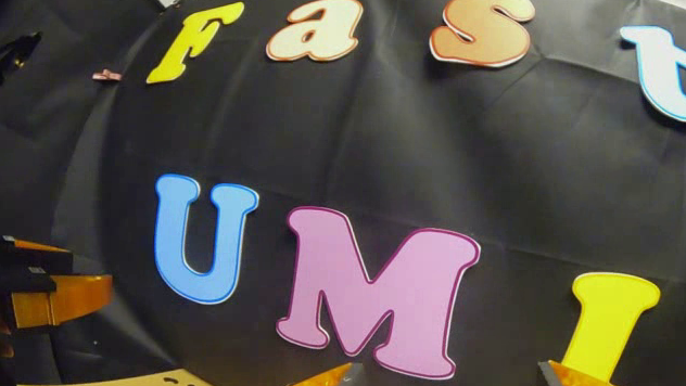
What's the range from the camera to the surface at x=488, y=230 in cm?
49.4 centimeters or so.
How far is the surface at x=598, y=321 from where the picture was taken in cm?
Approximately 39.1 centimeters.
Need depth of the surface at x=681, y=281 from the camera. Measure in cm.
It's 33.9 centimeters away.
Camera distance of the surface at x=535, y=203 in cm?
It's about 47.2 centimeters away.
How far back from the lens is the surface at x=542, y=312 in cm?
It's roughly 43.8 centimeters from the lens.
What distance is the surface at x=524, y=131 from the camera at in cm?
Depth: 49.9 centimeters.
